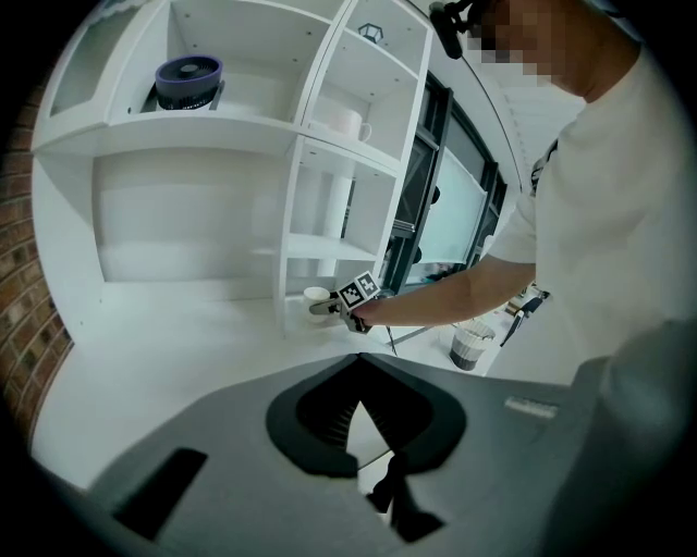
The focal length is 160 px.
* **direct distance the surface at (326, 348)–the white mug @ (351, 125) (inches):** 23.8
* **can see the cup:** yes
